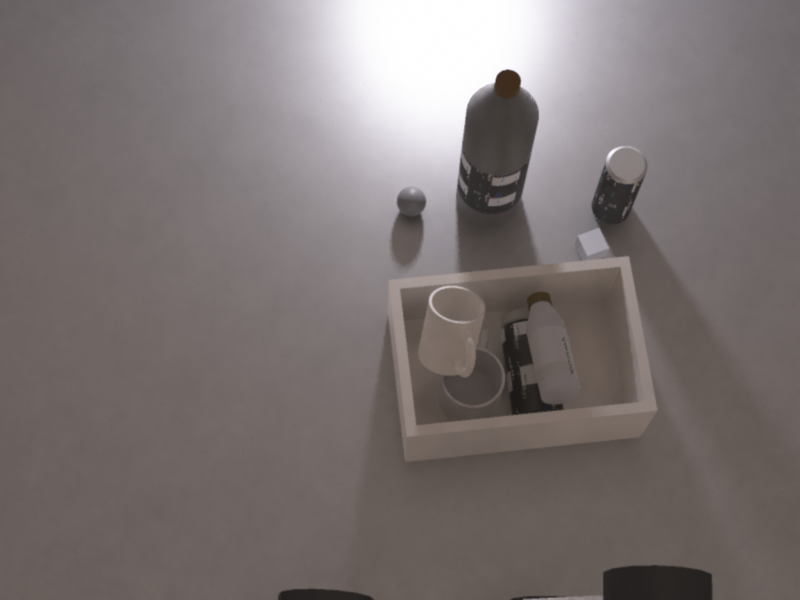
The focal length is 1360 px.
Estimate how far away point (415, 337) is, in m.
1.771
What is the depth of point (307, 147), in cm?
187.1
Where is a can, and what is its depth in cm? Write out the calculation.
Location: (619, 185)
Edges: (600, 178), (637, 192)
Span in the image = √((637 − 600)² + (192 − 178)²) = 40 px
True span ≈ 4.9 cm
Distance = focal length × true span ÷ span in the image = 1360 × 4.9 ÷ 40 = 166.6 cm
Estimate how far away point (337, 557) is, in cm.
167.1
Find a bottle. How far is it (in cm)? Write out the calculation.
Location: (496, 150)
Edges: (462, 140), (530, 154)
Span in the image = √((530 − 462)² + (154 − 140)²) = 69 px
True span ≈ 8.5 cm
Distance = focal length × true span ÷ span in the image = 1360 × 8.5 ÷ 69 = 167.5 cm
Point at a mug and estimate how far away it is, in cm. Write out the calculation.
Location: (474, 387)
Edges: (447, 416), (498, 361)
Span in the image = √((498 − 447)² + (416 − 361)²) = 75 px
True span ≈ 9.4 cm
Distance = focal length × true span ÷ span in the image = 1360 × 9.4 ÷ 75 = 170.5 cm
